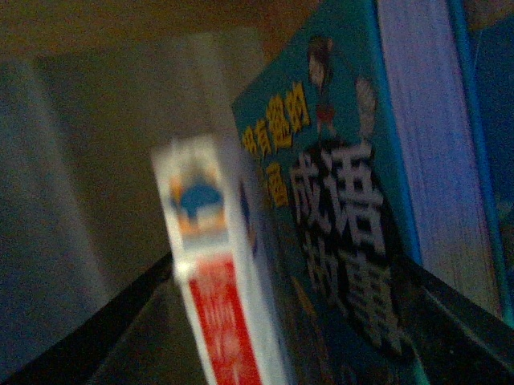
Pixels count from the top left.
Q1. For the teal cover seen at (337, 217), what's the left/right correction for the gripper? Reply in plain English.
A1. Taken left-right from the claw, the teal cover seen at (337, 217) is located 1.0 inches to the right.

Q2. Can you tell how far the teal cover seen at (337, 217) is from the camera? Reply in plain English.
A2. Looking through the camera, the teal cover seen at (337, 217) is about 5.4 inches away.

